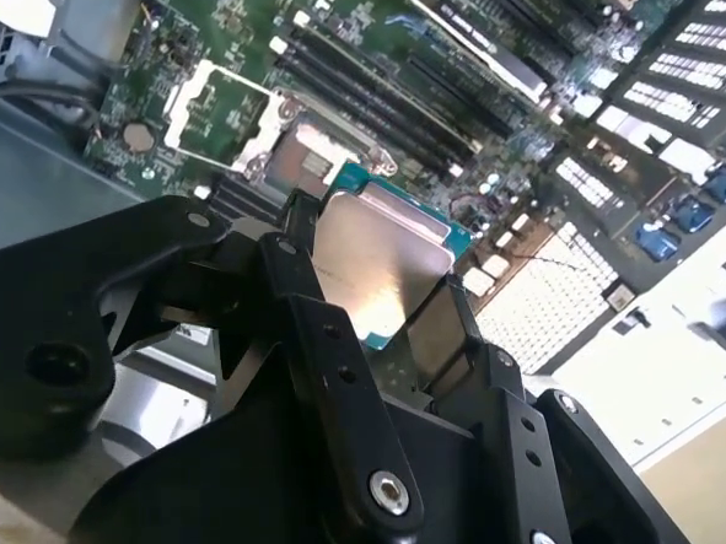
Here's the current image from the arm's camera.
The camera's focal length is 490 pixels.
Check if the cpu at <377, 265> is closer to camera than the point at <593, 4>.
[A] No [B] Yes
[B] Yes
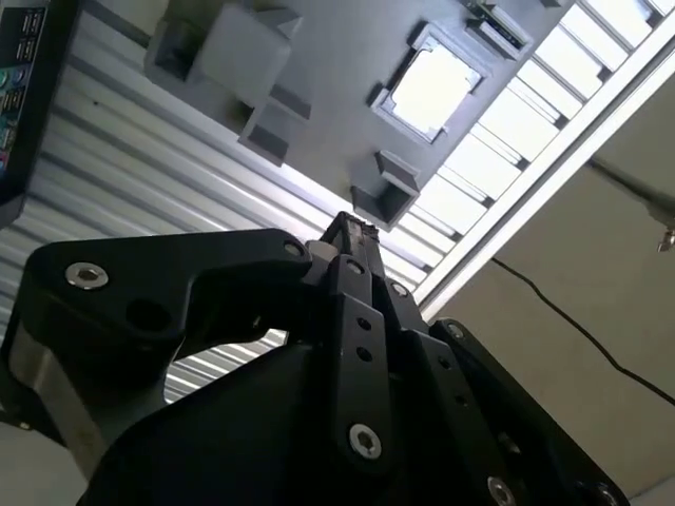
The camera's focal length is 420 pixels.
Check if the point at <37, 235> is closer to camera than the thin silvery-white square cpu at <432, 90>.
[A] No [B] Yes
[A] No
